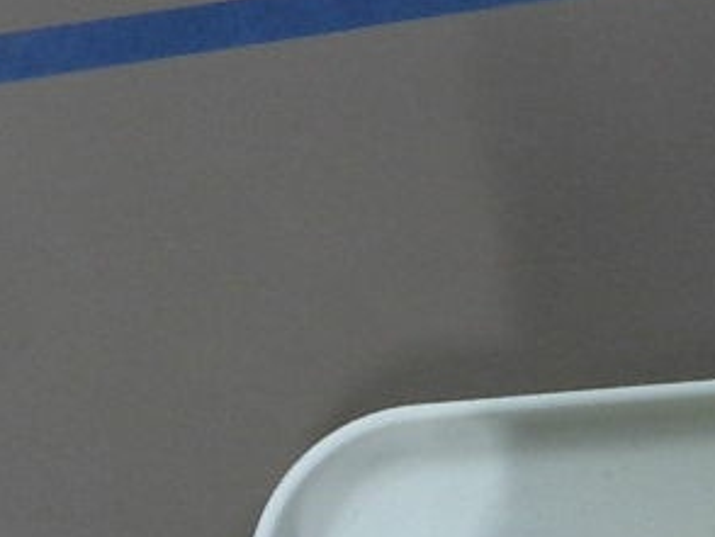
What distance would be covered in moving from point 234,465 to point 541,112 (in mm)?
96

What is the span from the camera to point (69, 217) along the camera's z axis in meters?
0.228

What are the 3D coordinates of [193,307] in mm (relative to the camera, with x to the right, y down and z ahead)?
(-33, 8, 229)

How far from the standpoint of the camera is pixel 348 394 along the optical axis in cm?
23.0

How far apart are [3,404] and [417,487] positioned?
0.279 ft

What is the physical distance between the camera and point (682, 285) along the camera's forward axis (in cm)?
23.6

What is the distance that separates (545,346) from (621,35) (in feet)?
0.218

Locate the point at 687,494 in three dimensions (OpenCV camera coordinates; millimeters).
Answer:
(67, 46, 232)

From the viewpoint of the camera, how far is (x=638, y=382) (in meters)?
0.235

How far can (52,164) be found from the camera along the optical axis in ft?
0.750

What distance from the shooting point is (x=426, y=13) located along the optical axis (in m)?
0.236

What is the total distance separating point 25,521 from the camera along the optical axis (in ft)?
0.733

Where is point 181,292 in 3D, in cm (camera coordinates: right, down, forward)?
(-3.6, 0.5, 22.9)

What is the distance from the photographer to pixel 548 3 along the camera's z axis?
0.238 metres

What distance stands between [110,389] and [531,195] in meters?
0.095

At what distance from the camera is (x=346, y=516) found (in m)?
0.226

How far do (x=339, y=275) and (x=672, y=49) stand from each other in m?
0.084

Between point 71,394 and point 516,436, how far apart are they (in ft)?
0.296
